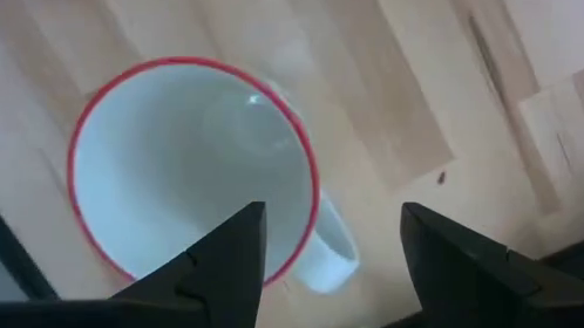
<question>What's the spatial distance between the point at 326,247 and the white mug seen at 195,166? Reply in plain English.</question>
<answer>The distance from the point at 326,247 to the white mug seen at 195,166 is 9.4 centimetres.</answer>
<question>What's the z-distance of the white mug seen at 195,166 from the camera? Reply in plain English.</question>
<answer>From the viewpoint of this photo, the white mug seen at 195,166 is 20.8 centimetres away.</answer>
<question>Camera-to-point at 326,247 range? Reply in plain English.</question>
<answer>Along the camera's viewing axis, the point at 326,247 is 23.8 centimetres out.</answer>
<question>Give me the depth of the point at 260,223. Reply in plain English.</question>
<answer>The camera is separated from the point at 260,223 by 9.2 centimetres.</answer>
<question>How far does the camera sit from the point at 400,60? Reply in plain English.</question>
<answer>From the viewpoint of this photo, the point at 400,60 is 20.7 centimetres away.</answer>
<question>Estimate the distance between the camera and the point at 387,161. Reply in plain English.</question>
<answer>Measured from the camera, the point at 387,161 is 22.1 centimetres away.</answer>
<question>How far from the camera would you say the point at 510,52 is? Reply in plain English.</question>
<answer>The point at 510,52 lies at roughly 20.1 centimetres from the camera.</answer>
